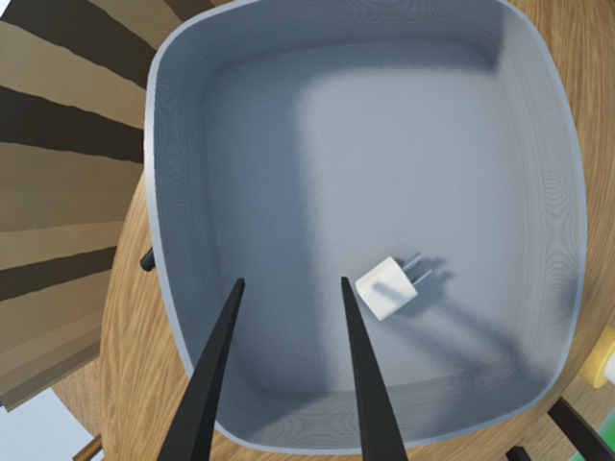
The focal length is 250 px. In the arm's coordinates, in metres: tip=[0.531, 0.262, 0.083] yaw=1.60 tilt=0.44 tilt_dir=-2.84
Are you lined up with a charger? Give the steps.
Charger: pixel (389, 285)
Where the gripper would land: (304, 263)
Gap right in the image ≈ 0.057 m
Gap up in the image ≈ -0.008 m
Image right, in the arm's axes = (cos(yaw), sin(yaw)) = (cos(1.60), sin(1.60)) = (-0.029, 1.000)
Image up, in the arm's axes = (-sin(yaw), cos(yaw)) = (-1.000, -0.029)
Move = gap right · image right + gap up · image up = 0.057 · (-0.029, 1.000) + (-0.008) · (-1.000, -0.029) = (0.006, 0.057) m
Target = tip + move = (0.531, 0.262) + (0.006, 0.057) = (0.537, 0.319) m
Length of the move = √(0.006² + 0.057²) = 0.057 m
Lined up (within 0.02 m)? 0.057 ≥ 0.02, so no
